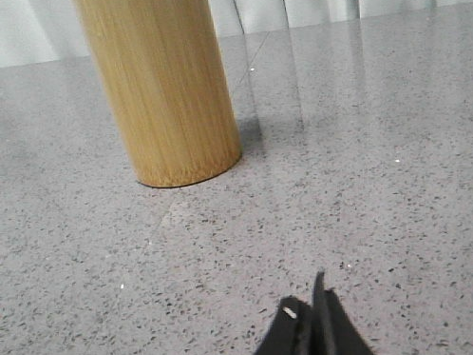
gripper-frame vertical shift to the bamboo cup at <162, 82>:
3.9 centimetres up.
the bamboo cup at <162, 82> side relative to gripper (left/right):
Left.
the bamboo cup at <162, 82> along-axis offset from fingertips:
19.6 centimetres.
